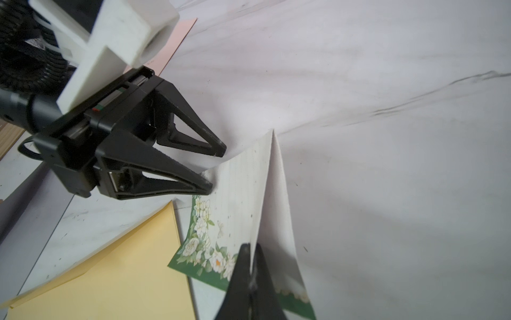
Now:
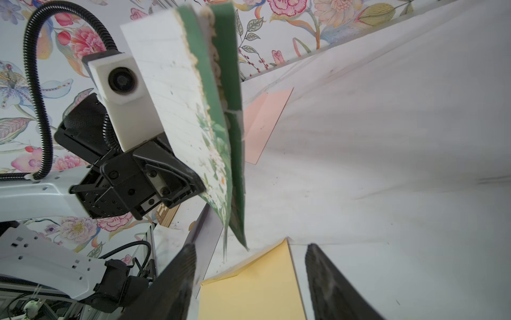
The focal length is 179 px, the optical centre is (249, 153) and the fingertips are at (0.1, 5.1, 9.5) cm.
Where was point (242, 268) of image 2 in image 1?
[94, 260]
